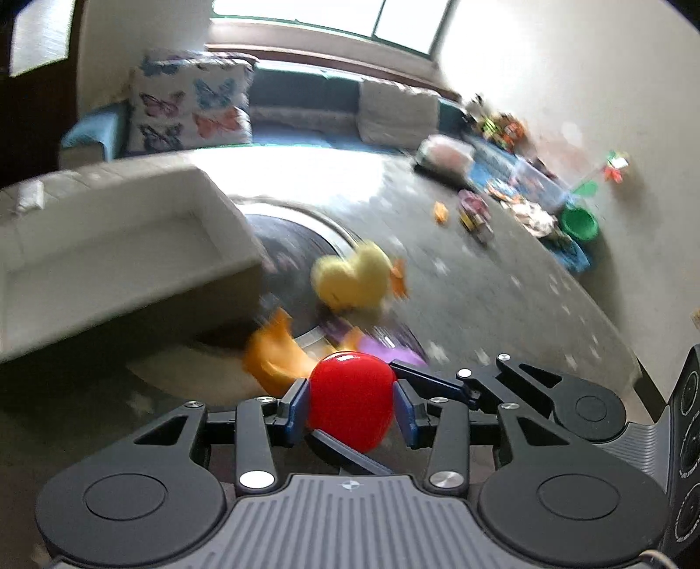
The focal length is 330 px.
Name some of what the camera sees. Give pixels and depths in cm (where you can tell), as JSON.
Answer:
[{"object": "open white box", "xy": [109, 263], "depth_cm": 27.1}, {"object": "yellow plush chick", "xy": [354, 280], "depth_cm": 30.6}, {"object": "orange rubber toy", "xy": [275, 355], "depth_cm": 21.7}, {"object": "green bowl", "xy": [577, 223], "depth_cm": 158.2}, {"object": "purple packet", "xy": [389, 350]}, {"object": "glossy red toy", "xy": [350, 394], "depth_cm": 13.7}]

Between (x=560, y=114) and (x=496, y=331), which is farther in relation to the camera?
(x=560, y=114)

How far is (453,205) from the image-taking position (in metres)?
0.60

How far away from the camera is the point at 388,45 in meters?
2.00

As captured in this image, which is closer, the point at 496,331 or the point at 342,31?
the point at 496,331

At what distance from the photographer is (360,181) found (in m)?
0.55

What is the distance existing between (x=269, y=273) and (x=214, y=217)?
8.5cm

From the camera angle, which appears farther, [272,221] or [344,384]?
[272,221]

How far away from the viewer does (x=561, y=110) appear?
5.016 feet

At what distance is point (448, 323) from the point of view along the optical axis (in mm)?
353

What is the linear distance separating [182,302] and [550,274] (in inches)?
23.01

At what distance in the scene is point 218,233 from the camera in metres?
0.31

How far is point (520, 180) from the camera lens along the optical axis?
1735 mm

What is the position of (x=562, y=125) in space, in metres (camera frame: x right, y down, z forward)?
(1.391, -1.198, 1.567)

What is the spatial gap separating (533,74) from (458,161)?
74.85 inches

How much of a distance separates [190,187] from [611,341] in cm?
69.3

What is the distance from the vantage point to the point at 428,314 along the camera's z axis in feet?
1.16

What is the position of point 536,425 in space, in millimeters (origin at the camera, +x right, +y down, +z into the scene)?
(52, 34, 78)
